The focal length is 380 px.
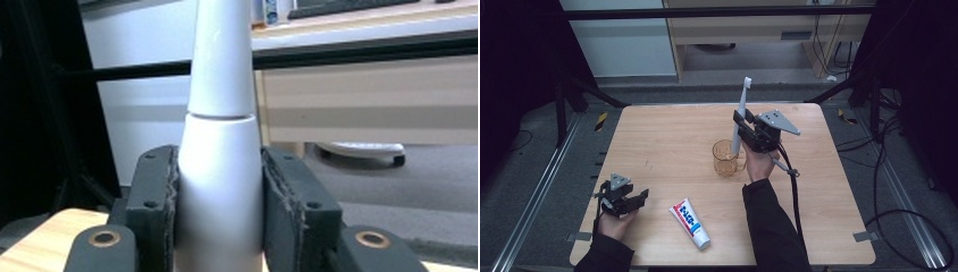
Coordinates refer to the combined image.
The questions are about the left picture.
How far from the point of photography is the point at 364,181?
5.549ft

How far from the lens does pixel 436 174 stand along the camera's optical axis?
167.8 centimetres

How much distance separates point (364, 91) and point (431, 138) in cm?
24.4

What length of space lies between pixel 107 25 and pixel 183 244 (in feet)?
5.164

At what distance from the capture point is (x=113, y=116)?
1.603 m

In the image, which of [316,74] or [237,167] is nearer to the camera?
[237,167]

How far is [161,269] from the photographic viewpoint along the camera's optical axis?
0.074 m

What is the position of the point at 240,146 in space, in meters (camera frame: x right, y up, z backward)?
(0.000, -0.003, -0.091)

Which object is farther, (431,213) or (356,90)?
(431,213)

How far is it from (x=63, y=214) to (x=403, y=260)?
1.995ft

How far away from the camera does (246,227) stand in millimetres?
93

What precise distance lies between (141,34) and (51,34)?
0.333 m

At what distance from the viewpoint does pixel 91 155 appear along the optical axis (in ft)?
5.056

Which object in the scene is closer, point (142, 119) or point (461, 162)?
point (142, 119)

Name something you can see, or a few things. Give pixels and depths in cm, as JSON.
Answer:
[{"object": "toothbrush", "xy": [217, 199], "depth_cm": 9.0}]

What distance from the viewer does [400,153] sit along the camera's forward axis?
1746 mm

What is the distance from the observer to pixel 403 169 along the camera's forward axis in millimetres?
1748

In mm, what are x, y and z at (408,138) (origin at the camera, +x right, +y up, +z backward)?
(531, -8, -1295)
